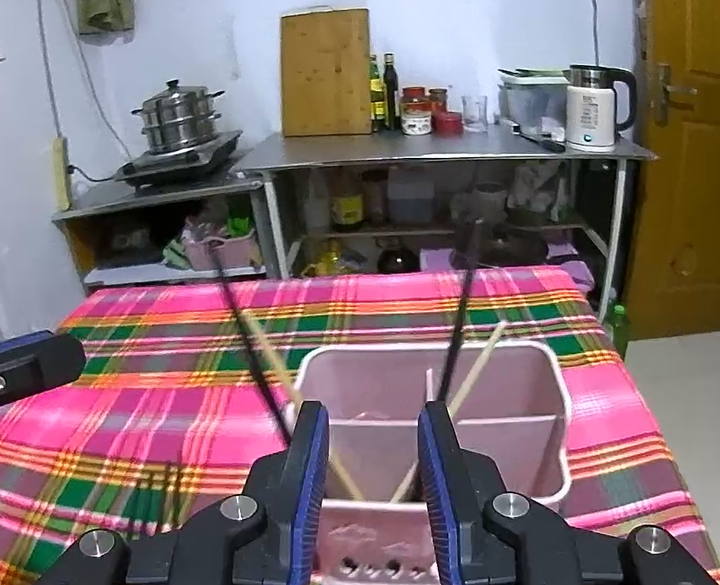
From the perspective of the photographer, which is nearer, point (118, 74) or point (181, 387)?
point (181, 387)

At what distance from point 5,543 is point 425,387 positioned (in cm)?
40.6

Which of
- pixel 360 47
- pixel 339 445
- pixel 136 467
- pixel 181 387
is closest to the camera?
pixel 339 445

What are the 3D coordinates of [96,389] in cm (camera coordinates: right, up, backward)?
(-31.3, -11.4, -49.1)

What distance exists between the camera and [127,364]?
53.2 centimetres

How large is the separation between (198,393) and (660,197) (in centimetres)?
144.0

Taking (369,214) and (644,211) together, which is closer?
(644,211)

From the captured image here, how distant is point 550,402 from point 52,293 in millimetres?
1564

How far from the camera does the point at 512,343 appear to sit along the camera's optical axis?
0.908 feet

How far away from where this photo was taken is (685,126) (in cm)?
114.4

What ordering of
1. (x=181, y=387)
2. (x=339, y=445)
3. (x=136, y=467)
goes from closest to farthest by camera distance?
1. (x=339, y=445)
2. (x=136, y=467)
3. (x=181, y=387)

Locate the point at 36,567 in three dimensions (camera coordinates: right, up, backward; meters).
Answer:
(-0.279, -0.233, -0.280)

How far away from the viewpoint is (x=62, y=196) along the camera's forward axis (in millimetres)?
1312

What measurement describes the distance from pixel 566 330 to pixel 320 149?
1033 millimetres

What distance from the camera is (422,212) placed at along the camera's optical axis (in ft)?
5.281

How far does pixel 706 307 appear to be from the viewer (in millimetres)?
1454

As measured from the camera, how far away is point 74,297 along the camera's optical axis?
143.7 cm

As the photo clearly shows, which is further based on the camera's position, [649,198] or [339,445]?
[649,198]

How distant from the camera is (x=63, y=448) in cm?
40.4

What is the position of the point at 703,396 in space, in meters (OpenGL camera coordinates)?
(1.146, -0.342, -1.244)

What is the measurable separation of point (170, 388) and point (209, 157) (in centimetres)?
95.7

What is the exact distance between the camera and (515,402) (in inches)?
11.36

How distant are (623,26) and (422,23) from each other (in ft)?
2.482
